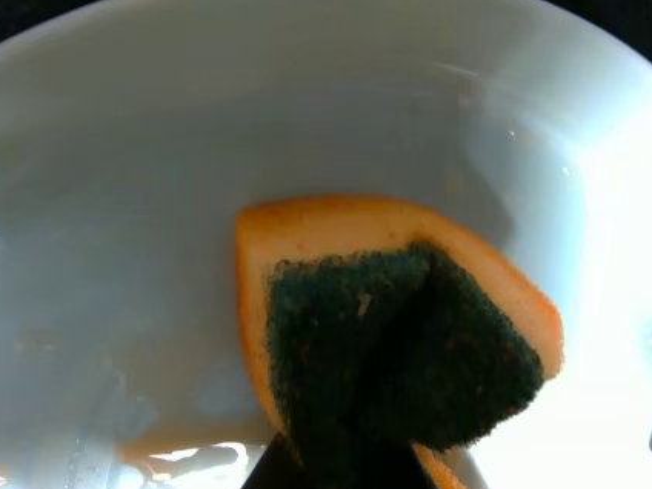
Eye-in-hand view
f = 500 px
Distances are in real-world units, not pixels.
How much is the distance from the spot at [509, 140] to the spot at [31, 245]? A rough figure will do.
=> 89 mm.
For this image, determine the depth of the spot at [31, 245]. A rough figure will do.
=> 87 mm.
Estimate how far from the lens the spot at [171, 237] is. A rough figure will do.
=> 91 mm.
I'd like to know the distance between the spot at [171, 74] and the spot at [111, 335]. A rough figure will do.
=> 48 mm.
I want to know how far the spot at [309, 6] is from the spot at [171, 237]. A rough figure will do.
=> 46 mm.
